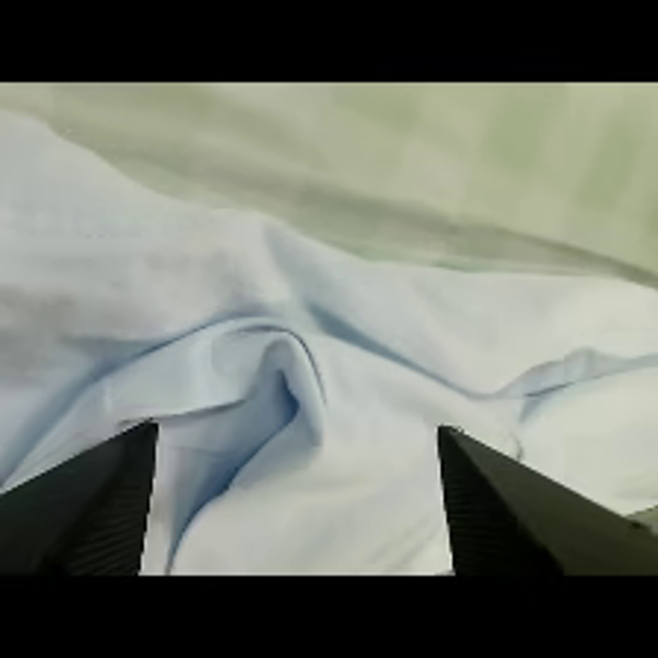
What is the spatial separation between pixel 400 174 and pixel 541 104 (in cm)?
7.6

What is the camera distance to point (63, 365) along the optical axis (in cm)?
19.3

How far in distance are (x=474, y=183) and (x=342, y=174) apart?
0.069m

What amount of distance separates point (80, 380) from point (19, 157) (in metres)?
0.065

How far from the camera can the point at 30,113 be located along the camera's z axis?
160mm

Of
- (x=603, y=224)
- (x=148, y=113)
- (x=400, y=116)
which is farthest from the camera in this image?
(x=603, y=224)

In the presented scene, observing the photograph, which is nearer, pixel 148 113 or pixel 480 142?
pixel 148 113

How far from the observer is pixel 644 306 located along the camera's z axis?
0.403 m

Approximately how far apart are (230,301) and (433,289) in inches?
3.89

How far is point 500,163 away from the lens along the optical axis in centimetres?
27.4

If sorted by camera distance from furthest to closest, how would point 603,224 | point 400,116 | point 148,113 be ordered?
point 603,224
point 400,116
point 148,113

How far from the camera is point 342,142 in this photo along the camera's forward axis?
0.724ft

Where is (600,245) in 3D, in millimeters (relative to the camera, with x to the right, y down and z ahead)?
(146, -47, 349)

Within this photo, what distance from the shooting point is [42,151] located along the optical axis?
0.543 feet

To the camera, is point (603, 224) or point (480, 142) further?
point (603, 224)

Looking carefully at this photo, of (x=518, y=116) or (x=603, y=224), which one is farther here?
(x=603, y=224)

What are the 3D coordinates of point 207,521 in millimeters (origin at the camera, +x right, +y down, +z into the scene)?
(-36, 65, 253)

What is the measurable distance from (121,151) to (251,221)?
0.046 m

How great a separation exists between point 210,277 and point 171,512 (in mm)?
86

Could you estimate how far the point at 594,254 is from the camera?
0.351 m

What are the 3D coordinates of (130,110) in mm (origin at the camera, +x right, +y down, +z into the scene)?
(-43, -57, 174)

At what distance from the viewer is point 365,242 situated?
24.6cm

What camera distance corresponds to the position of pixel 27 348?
0.184 meters
